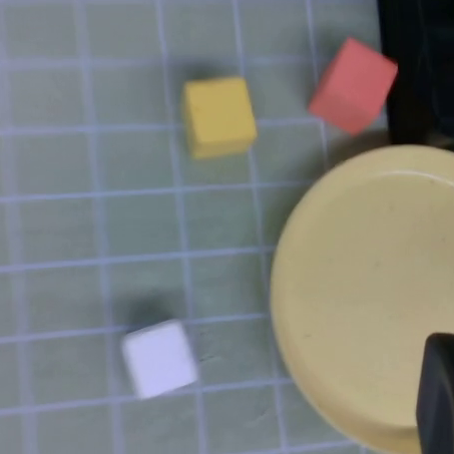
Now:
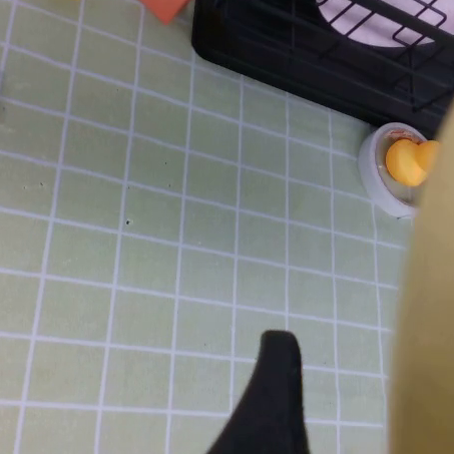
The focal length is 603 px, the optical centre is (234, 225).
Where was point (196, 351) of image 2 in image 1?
out of view
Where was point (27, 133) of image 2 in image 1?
[234, 355]
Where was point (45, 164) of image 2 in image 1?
[262, 387]
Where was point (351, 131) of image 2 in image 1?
out of view
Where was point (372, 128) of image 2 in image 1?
out of view
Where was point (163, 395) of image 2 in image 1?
out of view
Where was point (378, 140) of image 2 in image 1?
out of view
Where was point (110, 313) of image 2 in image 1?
out of view
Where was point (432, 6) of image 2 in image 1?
out of view
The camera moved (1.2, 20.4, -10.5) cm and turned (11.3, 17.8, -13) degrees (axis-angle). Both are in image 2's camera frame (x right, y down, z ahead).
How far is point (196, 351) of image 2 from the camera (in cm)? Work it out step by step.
In image 1: out of view, so can't triangulate
Depth: about 44.8 cm
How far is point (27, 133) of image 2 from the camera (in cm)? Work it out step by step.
In image 1: (234, 355)
Lens distortion: small
With the camera's turn undone = (234, 355) rotated by (-11.3, -17.8, 13) degrees = (-14, 472)
Parallax in y = 472 - 133 = 339 px
Pixels from centre = 472 - 225 = 247 px
Depth = (focal length * move down - pixels from centre * move ahead) / parallax = (603 * 20.4 - 247 * (-10.5)) / 339 = (12301.2 - (-2593.5)) / 339 = 14894.7 / 339 = 43.9 cm
